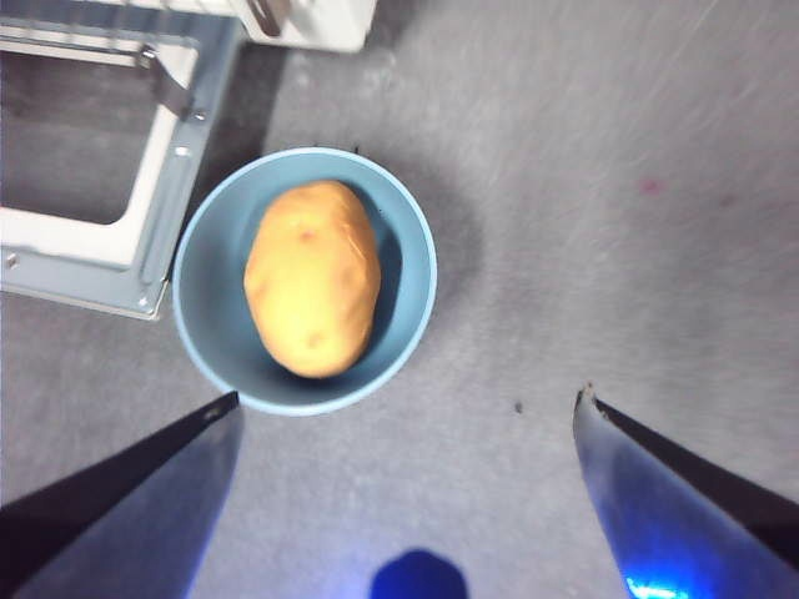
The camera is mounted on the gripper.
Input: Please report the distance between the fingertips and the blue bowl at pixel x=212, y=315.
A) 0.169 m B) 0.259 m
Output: A)
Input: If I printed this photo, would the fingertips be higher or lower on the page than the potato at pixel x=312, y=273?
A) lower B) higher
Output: A)
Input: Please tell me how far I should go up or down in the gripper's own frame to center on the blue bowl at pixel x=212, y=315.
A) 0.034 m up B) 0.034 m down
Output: B)
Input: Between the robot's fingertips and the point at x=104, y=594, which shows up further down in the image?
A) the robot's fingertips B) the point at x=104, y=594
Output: B)
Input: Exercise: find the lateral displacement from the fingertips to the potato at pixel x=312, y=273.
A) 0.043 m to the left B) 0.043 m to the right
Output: A)
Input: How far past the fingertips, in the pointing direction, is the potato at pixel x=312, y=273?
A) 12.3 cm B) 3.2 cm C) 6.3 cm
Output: A)
